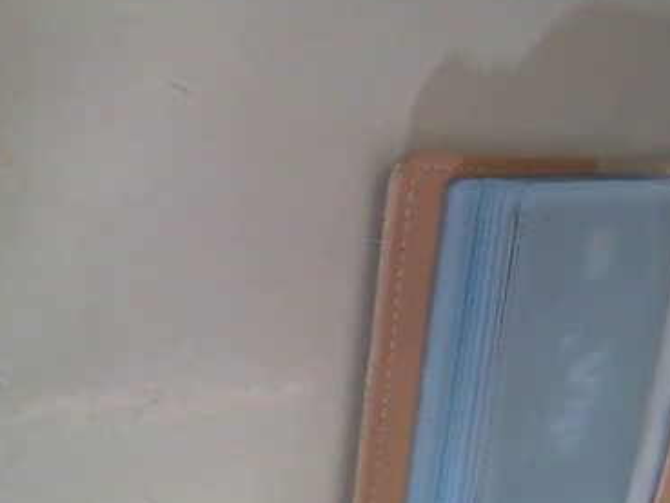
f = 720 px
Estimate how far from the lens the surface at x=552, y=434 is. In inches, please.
6.3 inches
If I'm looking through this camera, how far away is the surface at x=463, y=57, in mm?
144 millimeters
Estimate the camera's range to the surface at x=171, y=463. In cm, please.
12.6 centimeters
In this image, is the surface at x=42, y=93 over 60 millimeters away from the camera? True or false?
true
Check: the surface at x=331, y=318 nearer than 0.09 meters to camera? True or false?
false
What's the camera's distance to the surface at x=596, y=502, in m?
0.174 meters
